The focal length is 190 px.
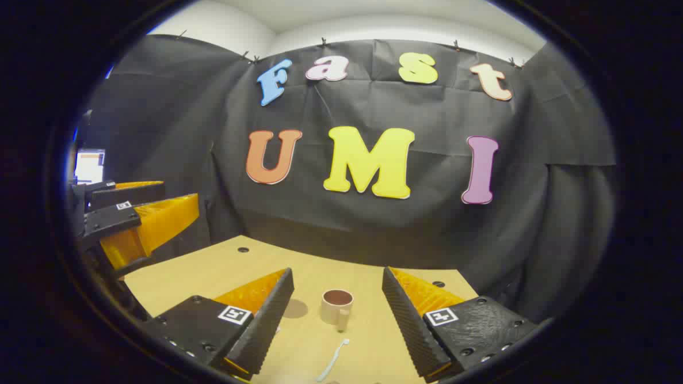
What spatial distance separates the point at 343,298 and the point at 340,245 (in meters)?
0.381

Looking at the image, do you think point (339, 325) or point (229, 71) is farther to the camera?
point (229, 71)

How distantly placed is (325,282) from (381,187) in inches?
18.20

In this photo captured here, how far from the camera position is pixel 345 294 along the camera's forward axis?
0.408 metres

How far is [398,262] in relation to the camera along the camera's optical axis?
0.734 metres

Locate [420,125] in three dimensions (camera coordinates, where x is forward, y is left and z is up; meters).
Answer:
(0.711, -0.343, 0.330)

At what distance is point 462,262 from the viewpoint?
65.0 cm

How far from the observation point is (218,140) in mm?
915

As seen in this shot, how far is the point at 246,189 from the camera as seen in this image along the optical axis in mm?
899

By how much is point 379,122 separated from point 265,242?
870mm

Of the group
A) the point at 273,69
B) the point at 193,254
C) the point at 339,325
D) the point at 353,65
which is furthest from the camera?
the point at 273,69

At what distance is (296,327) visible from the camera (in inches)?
13.09

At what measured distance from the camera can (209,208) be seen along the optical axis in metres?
0.923

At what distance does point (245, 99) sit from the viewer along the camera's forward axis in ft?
3.007

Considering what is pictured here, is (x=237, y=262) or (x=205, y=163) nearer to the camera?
(x=237, y=262)

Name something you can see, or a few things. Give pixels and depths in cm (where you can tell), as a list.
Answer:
- toothbrush (334, 360)
- wooden desktop (214, 278): 46.2 cm
- cup (337, 305)

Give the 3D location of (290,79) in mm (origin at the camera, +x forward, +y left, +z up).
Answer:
(890, 307, 766)

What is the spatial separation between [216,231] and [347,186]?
88.6cm
